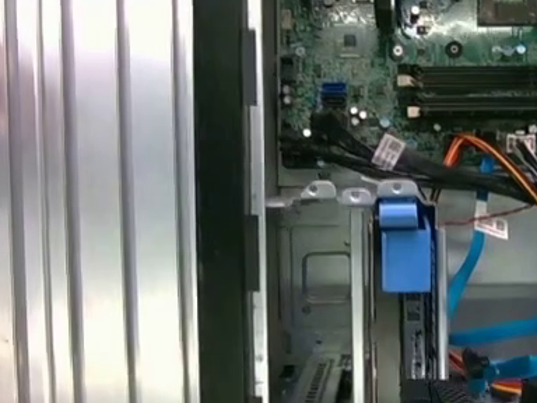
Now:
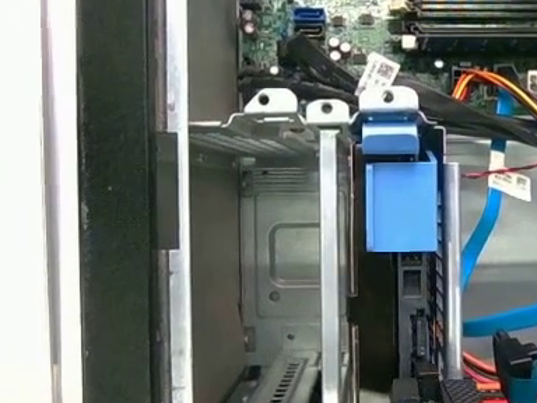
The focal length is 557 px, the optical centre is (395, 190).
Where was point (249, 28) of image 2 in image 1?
[287, 100]
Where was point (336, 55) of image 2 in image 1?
[355, 121]
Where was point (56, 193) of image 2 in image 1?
[131, 227]
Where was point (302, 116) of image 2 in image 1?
[339, 199]
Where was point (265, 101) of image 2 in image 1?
[314, 190]
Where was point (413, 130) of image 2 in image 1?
[414, 210]
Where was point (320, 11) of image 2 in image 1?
[343, 85]
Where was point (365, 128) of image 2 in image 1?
[381, 207]
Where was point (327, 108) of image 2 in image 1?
[356, 194]
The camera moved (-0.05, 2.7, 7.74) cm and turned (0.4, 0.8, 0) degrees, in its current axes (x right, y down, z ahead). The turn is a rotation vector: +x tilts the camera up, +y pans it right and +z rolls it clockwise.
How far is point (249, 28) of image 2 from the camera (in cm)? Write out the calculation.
Match in image 1: (287, 100)
Lens distortion: small
Without the rotation = (287, 100) rotated by (-0.4, -0.8, 0) degrees = (279, 104)
Parallax in y = 104 − 28 = 76 px
Pixels from centre = 104 − 190 = -86 px
Depth = (focal length × move down − pixels from centre × move ahead) / parallax = (557 × 2.7 − (-86) × 7.74) / 76 = (1503.9 − (-665.64)) / 76 = 2169.54 / 76 = 28.5 cm
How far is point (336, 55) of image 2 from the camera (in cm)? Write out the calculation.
Match in image 1: (355, 121)
Lens distortion: small
Without the rotation = (355, 121) rotated by (-0.4, -0.8, 0) degrees = (347, 125)
Parallax in y = 125 − 55 = 70 px
Pixels from centre = 125 − 190 = -65 px
Depth = (focal length × move down − pixels from centre × move ahead) / parallax = (557 × 2.7 − (-65) × 7.74) / 70 = (1503.9 − (-503.1)) / 70 = 2007 / 70 = 28.7 cm
